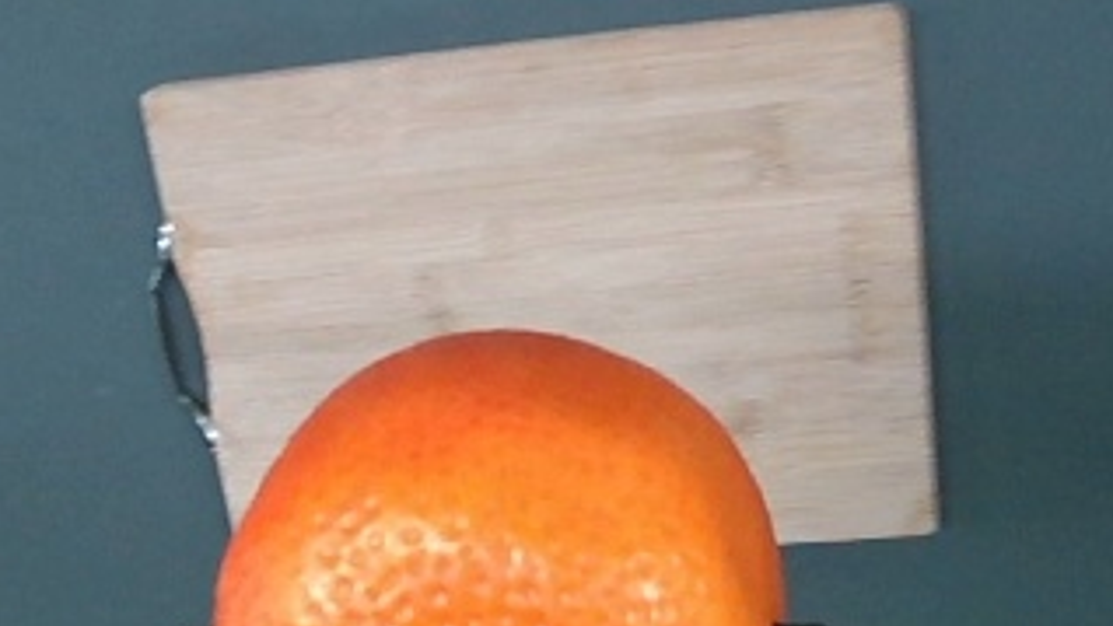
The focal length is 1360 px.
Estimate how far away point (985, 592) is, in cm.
62.7
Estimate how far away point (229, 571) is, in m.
0.14
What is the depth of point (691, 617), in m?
0.14
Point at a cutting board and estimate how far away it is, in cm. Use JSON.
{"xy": [687, 201], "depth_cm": 58.1}
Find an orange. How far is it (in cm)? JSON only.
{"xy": [498, 596], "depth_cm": 13.1}
